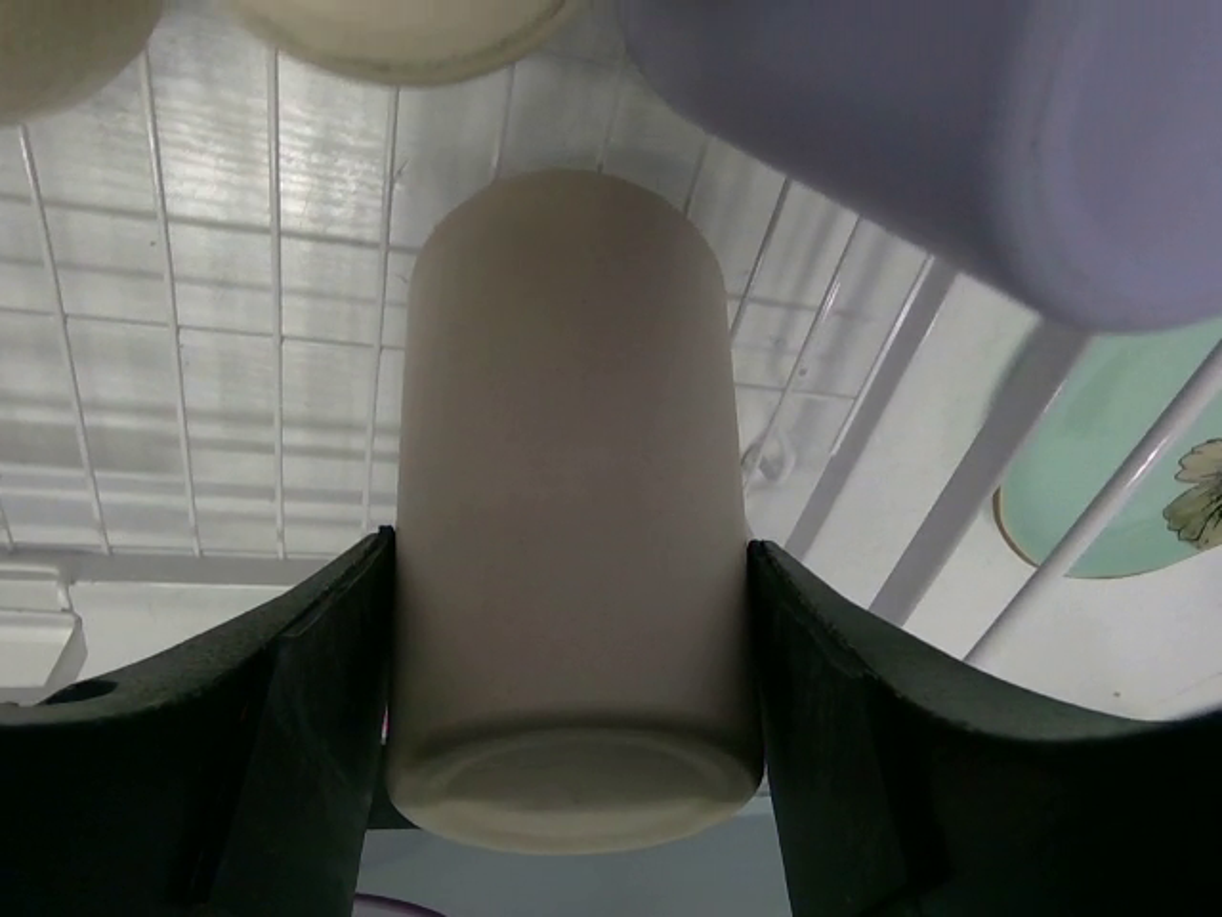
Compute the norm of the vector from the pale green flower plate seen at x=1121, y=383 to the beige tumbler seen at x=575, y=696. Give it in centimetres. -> I'd say 31.9cm.
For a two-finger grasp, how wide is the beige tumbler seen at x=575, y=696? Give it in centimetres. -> Probably around 6.2cm.
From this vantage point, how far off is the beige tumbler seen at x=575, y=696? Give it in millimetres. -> Estimated at 104mm.
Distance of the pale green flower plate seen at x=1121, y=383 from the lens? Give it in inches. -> Around 12.6in.
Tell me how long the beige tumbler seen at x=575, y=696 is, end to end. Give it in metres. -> 0.132m or so.
